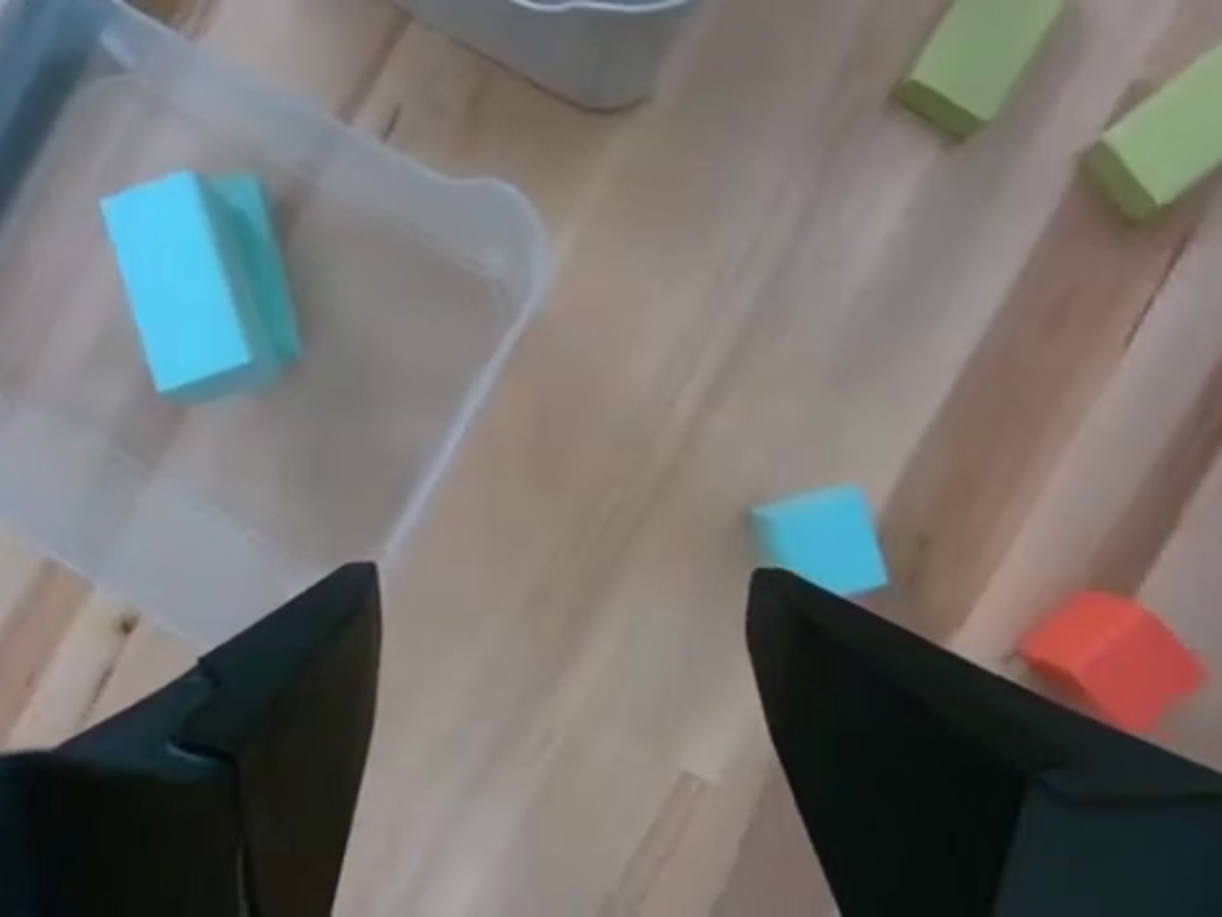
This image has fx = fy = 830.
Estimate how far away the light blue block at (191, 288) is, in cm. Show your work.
Real size ~ 3.4 cm
Edges: (131, 309), (246, 270)
Size in the image = sqrt((246 - 131)**2 + (309 - 270)**2) = 121 px
Distance = focal length * real size / size in the image = 830 * 3.4 / 121 = 23.3 cm
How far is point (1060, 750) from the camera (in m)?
0.062
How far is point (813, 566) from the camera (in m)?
0.247
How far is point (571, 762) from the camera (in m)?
0.275
